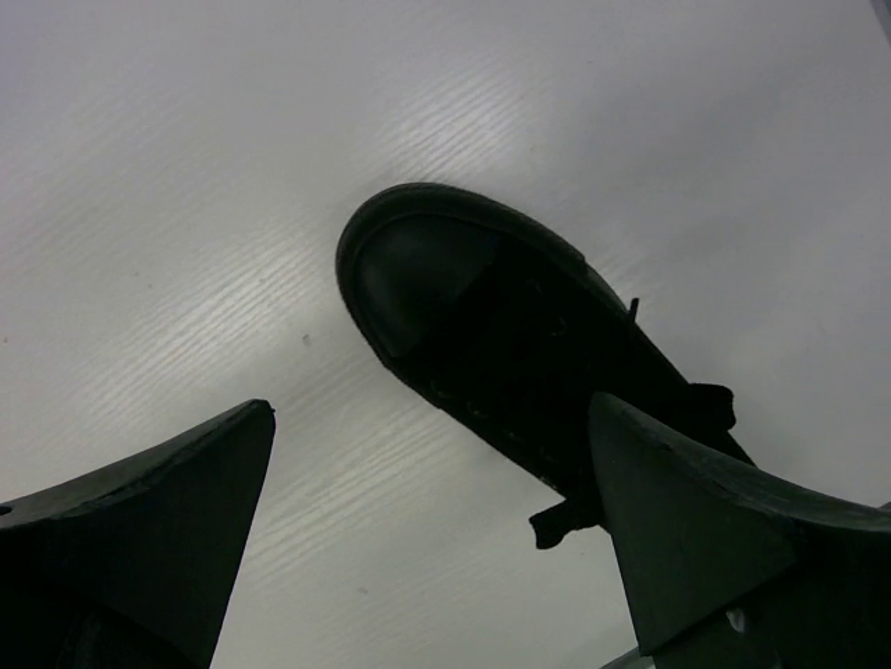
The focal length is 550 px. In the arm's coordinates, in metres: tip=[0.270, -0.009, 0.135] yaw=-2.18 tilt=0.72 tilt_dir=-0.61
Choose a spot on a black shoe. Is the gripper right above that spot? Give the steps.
Black shoe: pixel (478, 305)
Where the gripper would land: (434, 361)
Offset right in the picture ≈ 0.017 m
Offset up in the picture ≈ 0.021 m
Picture right, in the arm's axes = (cos(yaw), sin(yaw)) = (cos(-2.18), sin(-2.18)) = (-0.572, -0.820)
Picture up, in the arm's axes = (-sin(yaw), cos(yaw)) = (0.820, -0.572)
Move = offset right × picture right + offset up × picture up = 0.017 × (-0.572, -0.820) + 0.021 × (0.820, -0.572) = (0.007, -0.026) m
Target = tip + move = (0.270, -0.009) + (0.007, -0.026) = (0.277, -0.035) m
Distance to move = √(0.007² + (-0.026)²) = 0.027 m
Lined up (within 0.02 m)? 0.027 ≥ 0.02, so no
